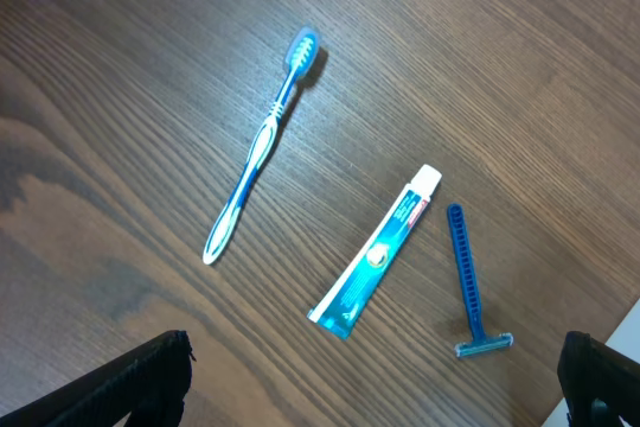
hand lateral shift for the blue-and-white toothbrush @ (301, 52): Left by 54 mm
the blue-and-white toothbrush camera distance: 274 mm
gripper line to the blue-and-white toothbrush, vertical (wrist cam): Up by 55 mm
